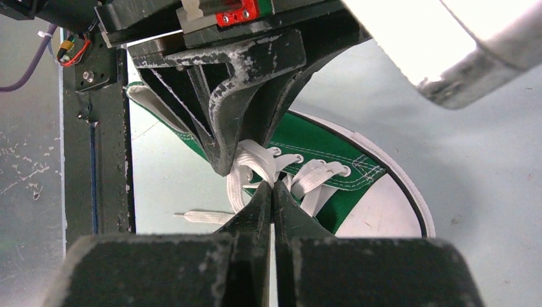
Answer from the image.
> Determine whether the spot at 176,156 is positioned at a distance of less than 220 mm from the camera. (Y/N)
N
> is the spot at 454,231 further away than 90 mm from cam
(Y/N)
Y
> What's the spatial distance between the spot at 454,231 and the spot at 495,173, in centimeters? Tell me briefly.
Straight-line distance, the spot at 454,231 to the spot at 495,173: 4.8 cm.
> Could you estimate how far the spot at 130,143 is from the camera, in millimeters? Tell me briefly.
The depth of the spot at 130,143 is 332 mm.
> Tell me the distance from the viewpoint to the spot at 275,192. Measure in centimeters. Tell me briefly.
The spot at 275,192 lies at roughly 12.5 cm from the camera.
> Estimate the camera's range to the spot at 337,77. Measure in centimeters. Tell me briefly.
The spot at 337,77 lies at roughly 23.5 cm from the camera.
